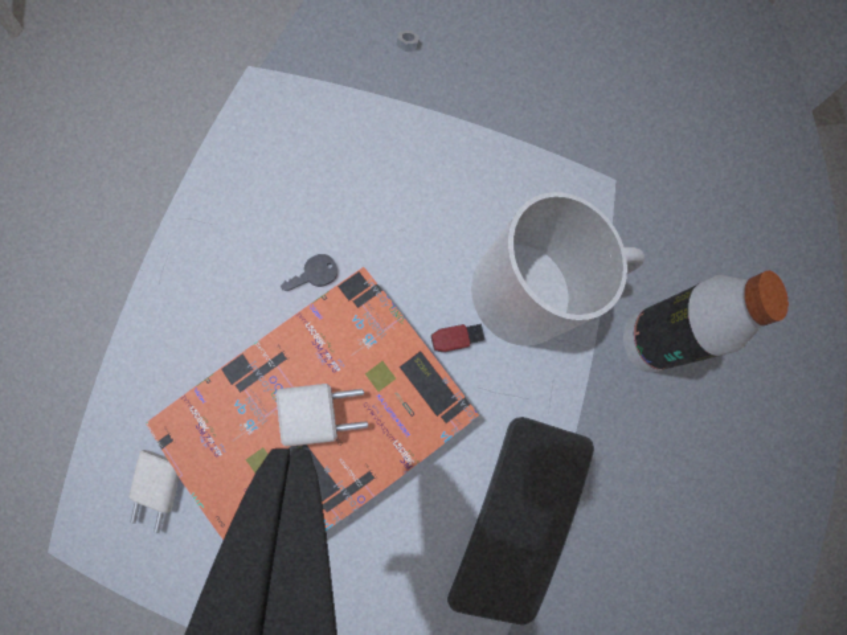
(1) Fingertips: closer than 9 centimetres to the USB stick? (yes/no)
Solution: No
(2) From the wrist camera, does the charger @ column 154, row 486 show up left or right of the gripper?
Solution: Left
(3) What left-right shift would put the TCP in line with the mug?
Solution: 16.9 centimetres right
(4) For alignment with the phone, would you move the gripper left or right?
Solution: Right
(5) distance from camera to the phone?
Solution: 28.1 centimetres
(6) What is the depth value of the key?
Solution: 32.2 centimetres
(7) What forward distance along the approach axis separates the fingertips from the mug?
Solution: 20.3 centimetres
(8) if the hand moves 19 centimetres straight ahead, does it still fall short of the book
(yes/no)
Solution: No
